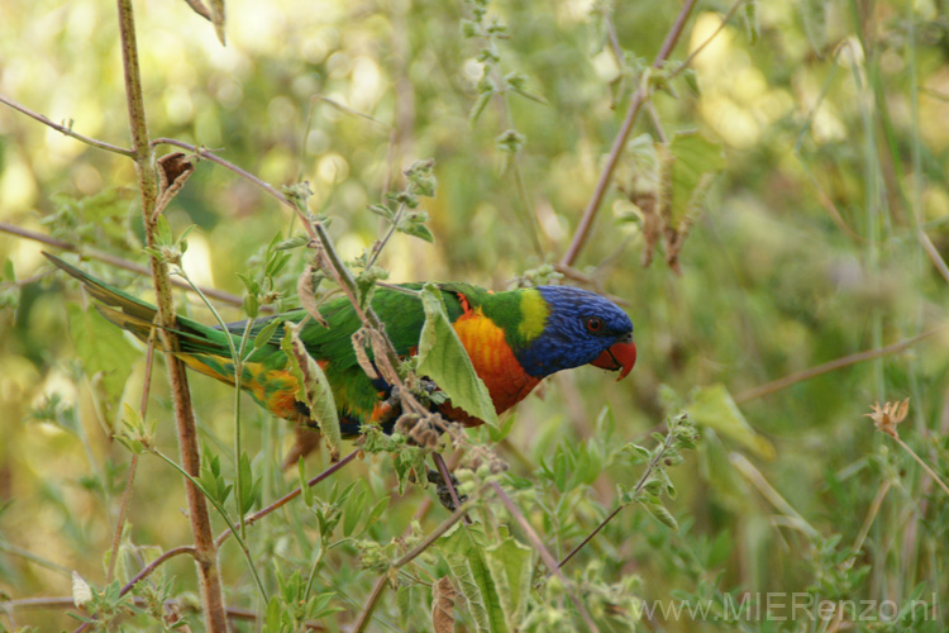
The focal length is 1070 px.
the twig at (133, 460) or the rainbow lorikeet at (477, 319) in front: The twig
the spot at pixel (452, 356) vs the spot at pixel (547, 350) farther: The spot at pixel (547, 350)
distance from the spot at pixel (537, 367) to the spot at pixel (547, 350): 0.011m
